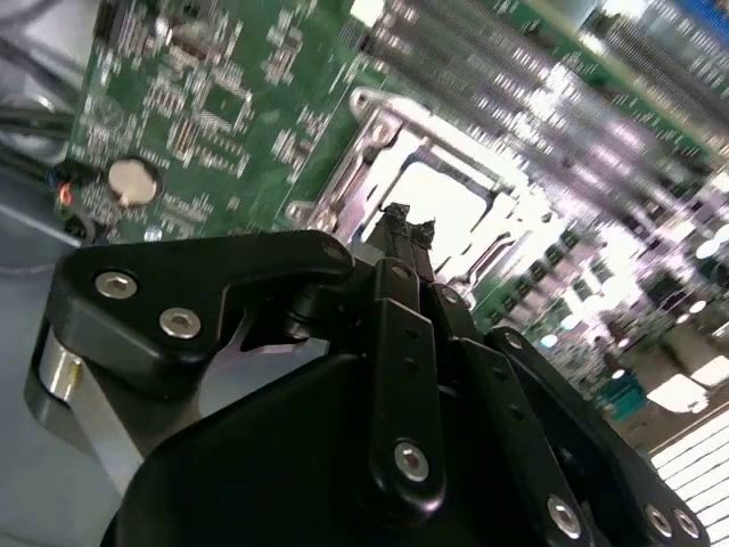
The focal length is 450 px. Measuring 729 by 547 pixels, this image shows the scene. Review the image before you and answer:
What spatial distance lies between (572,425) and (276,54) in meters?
0.154

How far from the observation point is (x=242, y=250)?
0.097 metres

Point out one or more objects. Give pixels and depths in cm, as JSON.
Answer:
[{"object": "cpu", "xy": [439, 204], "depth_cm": 18.7}]

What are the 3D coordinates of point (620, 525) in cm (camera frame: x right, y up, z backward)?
(4.5, -4.4, -7.7)

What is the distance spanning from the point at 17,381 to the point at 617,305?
0.253 metres

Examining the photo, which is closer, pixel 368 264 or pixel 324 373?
pixel 324 373

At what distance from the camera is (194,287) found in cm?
8.0

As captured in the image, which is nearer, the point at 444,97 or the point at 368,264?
the point at 368,264

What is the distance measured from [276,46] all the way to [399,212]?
0.076 meters

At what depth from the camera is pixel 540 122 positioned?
17.3 cm

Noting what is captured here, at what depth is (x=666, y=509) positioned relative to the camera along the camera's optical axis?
8.0 centimetres

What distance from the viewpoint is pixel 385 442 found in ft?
0.208

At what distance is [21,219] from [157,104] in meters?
0.085

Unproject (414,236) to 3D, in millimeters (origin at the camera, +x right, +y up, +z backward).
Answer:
(17, 12, -152)

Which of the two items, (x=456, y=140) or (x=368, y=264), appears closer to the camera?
(x=368, y=264)

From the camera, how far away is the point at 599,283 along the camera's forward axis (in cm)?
21.1

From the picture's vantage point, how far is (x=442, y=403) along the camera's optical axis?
0.291 ft

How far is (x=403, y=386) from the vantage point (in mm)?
76
